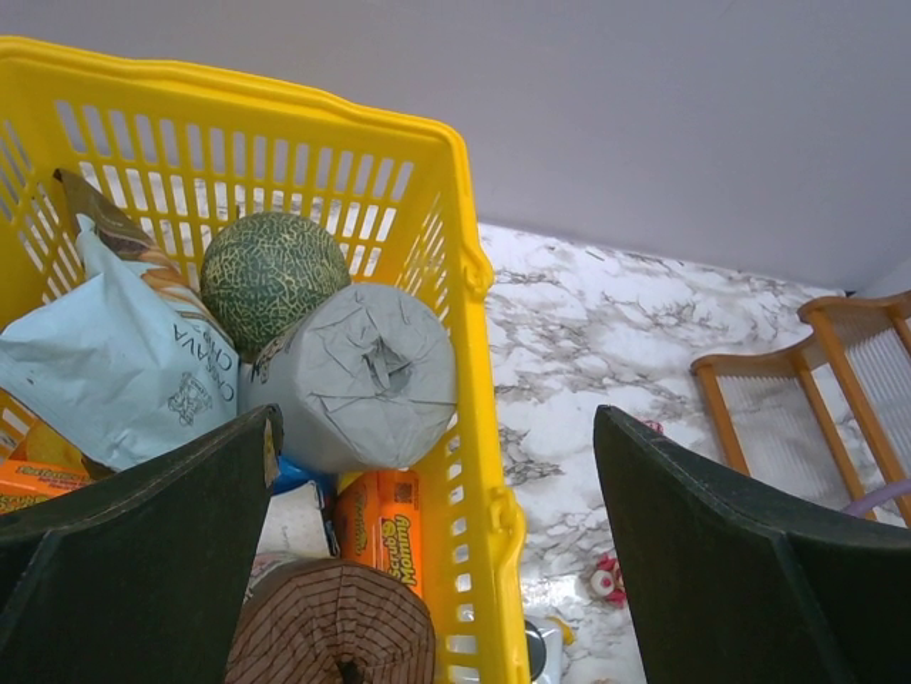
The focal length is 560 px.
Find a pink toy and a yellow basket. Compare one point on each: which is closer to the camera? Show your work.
Pink toy: pixel (608, 587), depth ~ 52.0 cm
Yellow basket: pixel (194, 146), depth ~ 42.5 cm
Comparison: 42.5 < 52.0
Closer: yellow basket
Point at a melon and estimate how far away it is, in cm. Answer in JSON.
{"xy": [274, 264], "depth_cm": 39.9}
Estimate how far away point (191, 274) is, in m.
0.52
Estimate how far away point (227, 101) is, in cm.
38.3
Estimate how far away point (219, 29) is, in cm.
50.3
